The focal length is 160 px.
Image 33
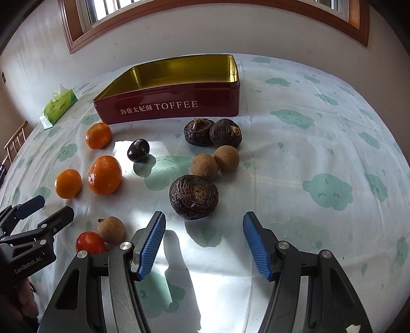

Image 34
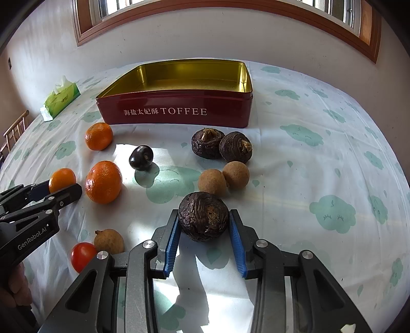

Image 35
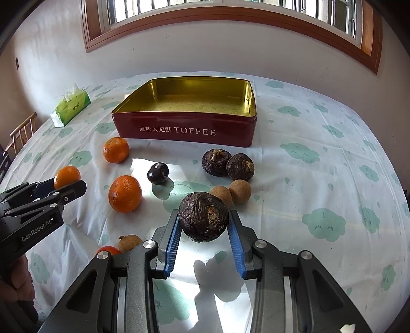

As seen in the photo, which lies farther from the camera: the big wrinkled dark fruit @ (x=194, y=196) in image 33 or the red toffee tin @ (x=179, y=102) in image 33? the red toffee tin
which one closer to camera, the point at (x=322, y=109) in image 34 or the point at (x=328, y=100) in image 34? the point at (x=322, y=109) in image 34
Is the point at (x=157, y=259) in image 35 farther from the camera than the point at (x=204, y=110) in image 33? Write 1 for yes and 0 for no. 0
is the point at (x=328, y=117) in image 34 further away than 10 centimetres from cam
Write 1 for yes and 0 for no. 1
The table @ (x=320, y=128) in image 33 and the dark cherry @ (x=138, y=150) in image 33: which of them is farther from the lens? the table
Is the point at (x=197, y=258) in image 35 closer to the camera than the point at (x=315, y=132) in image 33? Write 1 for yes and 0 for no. 1
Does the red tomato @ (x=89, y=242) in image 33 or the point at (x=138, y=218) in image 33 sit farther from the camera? the point at (x=138, y=218) in image 33
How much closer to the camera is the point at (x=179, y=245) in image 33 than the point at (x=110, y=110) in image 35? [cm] 21.3 centimetres
